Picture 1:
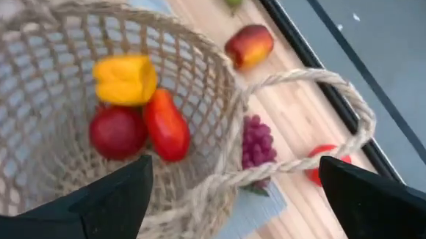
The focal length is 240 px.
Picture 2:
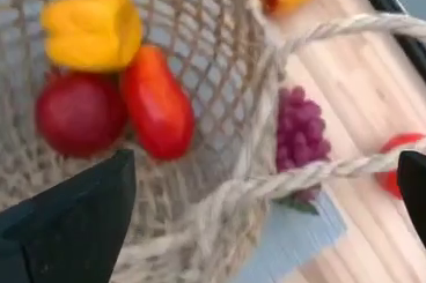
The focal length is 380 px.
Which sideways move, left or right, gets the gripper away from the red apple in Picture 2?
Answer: Right
